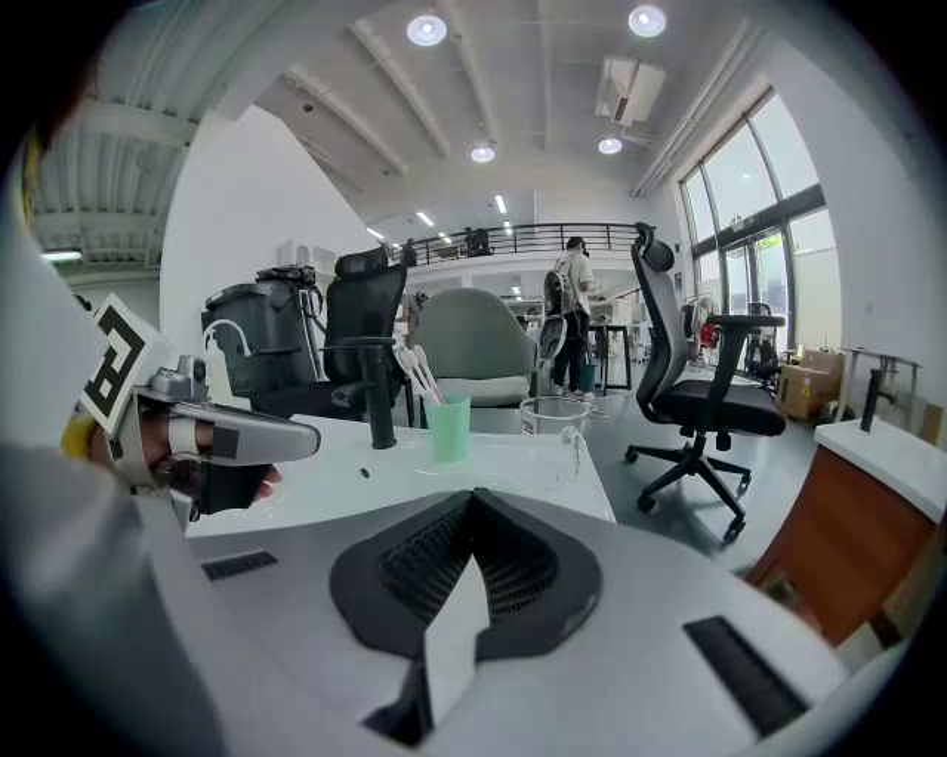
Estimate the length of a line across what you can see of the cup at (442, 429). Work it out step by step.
Real size ~ 5.6 cm
Endpoints: (429, 429), (468, 429)
Apparent size = 468 - 429 = 39 px
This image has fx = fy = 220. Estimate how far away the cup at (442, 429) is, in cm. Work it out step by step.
Depth = focal length * real size / apparent size = 220 * 5.6 / 39 = 31.6 cm
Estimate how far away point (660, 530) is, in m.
0.583
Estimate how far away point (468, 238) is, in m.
5.205
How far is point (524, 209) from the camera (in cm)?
467.3
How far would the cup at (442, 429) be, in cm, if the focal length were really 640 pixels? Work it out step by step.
Depth = focal length * real size / apparent size = 640 * 5.6 / 39 = 91.9 cm
